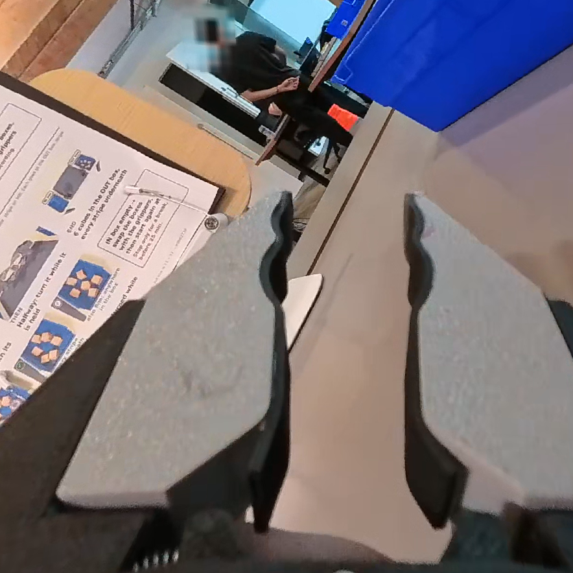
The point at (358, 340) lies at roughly 0.367 m from the camera.
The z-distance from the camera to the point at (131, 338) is 0.090 m.
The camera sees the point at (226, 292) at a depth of 0.098 m.
